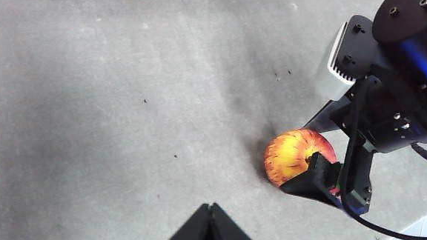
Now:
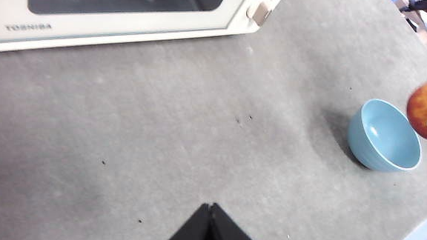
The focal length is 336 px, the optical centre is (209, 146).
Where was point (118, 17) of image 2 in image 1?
out of view
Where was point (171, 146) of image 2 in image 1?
[208, 92]
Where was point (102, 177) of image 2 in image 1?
[143, 114]
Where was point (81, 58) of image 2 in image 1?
[129, 5]
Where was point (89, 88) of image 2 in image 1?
[135, 33]
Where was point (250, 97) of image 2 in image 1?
[290, 52]
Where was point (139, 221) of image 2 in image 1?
[175, 156]
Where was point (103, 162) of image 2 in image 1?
[145, 101]
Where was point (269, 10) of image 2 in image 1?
out of view
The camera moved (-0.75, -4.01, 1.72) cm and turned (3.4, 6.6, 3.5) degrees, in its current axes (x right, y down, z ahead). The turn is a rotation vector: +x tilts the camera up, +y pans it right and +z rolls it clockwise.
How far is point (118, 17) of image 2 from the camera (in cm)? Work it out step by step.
Same point in image 1: out of view, so can't triangulate
Depth ≈ 36.8 cm
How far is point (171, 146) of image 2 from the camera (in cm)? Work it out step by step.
Same point in image 1: (208, 92)
Lens distortion: small
Corrected for the turn = (208, 92) rotated by (-3.4, -6.6, -3.5) degrees = (167, 113)
Disparity in y = 113 - 146 = -33 px
Pixels from centre = 113 - 146 = -33 px
Depth = (focal length · move down - pixels from centre · move ahead) / disparity = (336 · (-4.01) - (-33) · 1.72) / (-33) = (-1347.36 - (-56.76)) / (-33) = -1290.6 / (-33) = 39.1 cm
